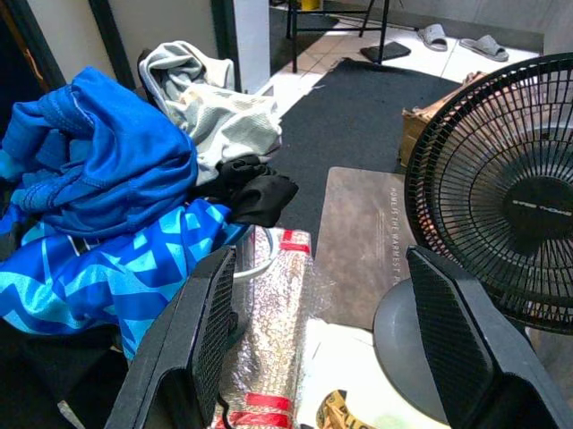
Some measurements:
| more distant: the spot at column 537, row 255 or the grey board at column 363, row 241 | the grey board at column 363, row 241 |
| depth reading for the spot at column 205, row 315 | 81 millimeters |
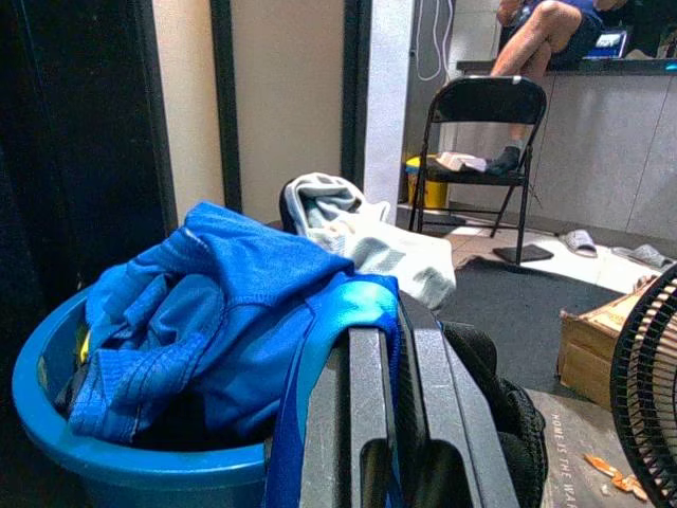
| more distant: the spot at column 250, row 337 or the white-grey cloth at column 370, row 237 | the white-grey cloth at column 370, row 237 |
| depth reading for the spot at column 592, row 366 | 1017 millimeters |
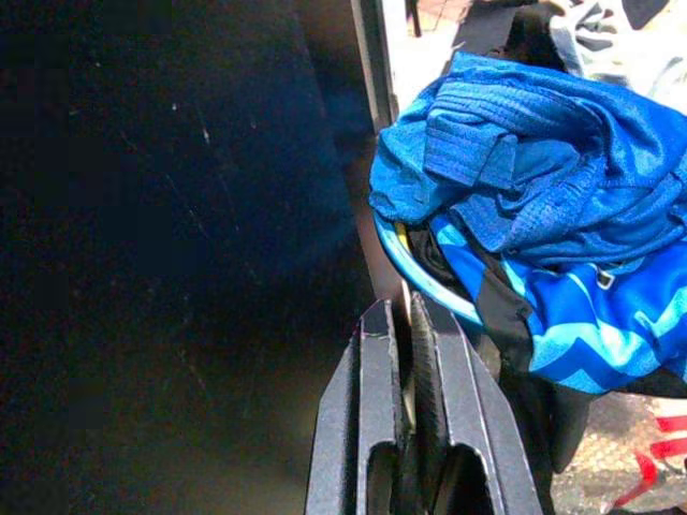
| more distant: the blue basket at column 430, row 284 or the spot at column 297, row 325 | the blue basket at column 430, row 284 |
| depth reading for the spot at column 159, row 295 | 159 millimeters |
